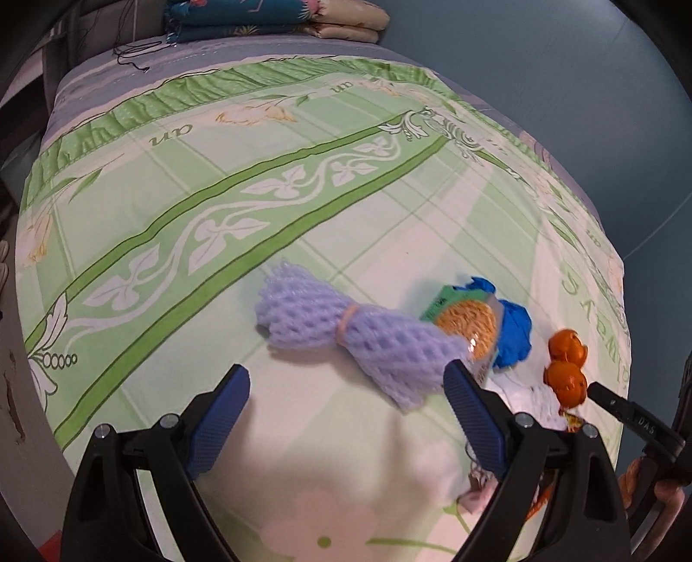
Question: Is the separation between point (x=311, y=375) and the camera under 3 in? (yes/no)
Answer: no

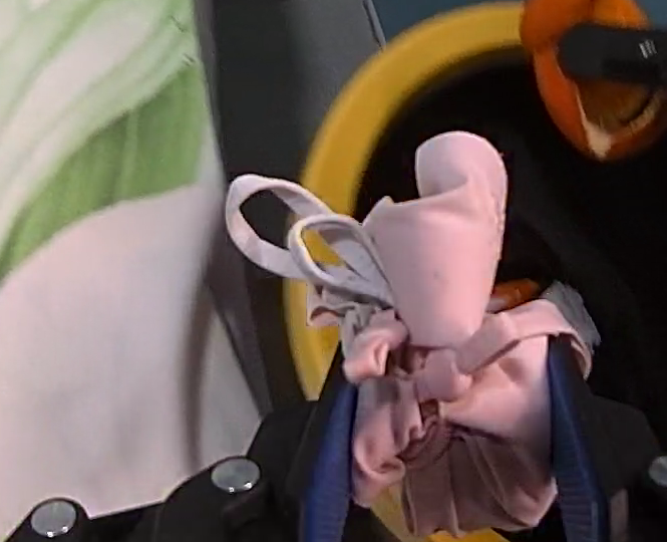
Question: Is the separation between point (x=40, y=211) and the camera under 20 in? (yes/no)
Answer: yes

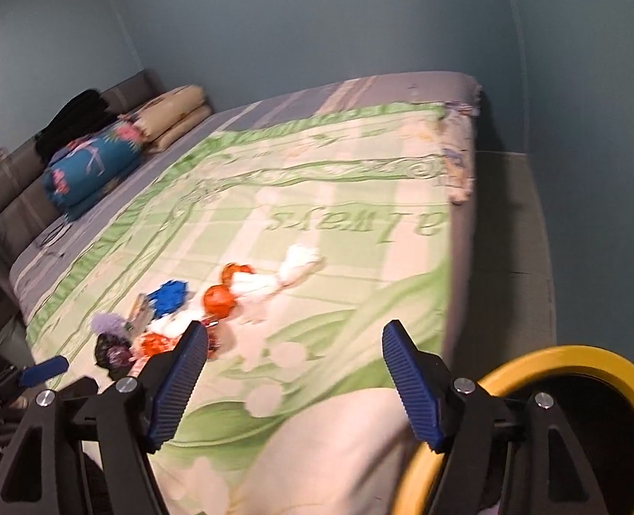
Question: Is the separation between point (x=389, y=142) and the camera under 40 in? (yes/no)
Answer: yes

